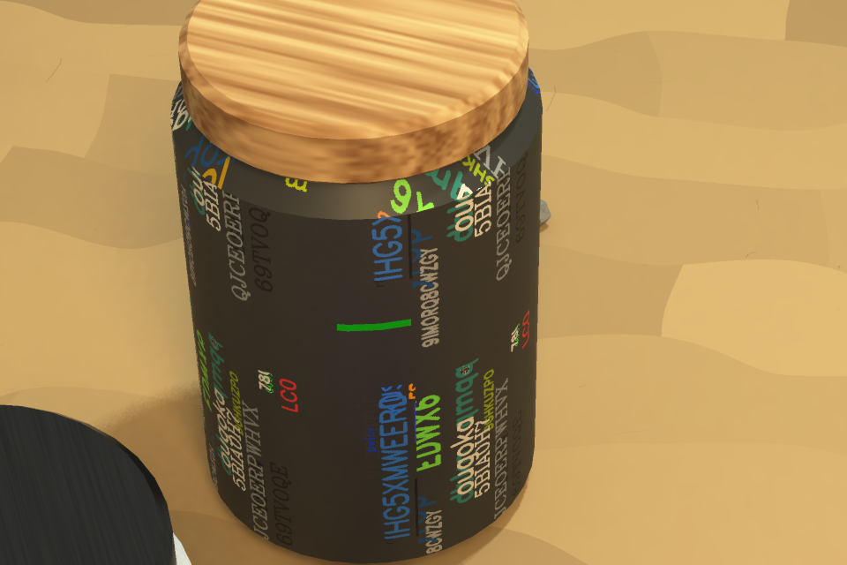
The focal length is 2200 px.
> Could you work out the distance between the spot at (206, 528) and the jar at pixel (362, 265) (metres)?
0.107
> How much farther off is the spot at (206, 528) than the jar at pixel (362, 265) (metres)?
0.076
> Say whether the spot at (683, 98) is located less than 2 m from the camera that shot this. (Y/N)
Y
> How much farther from the camera is the spot at (123, 96) than the spot at (305, 456) (metres)?
0.177
> From the camera's point of view, which is nearer: the spot at (510, 197) or the spot at (164, 184)?
spot at (510, 197)
> The spot at (732, 179) is how far from the camera (metres)?
0.638
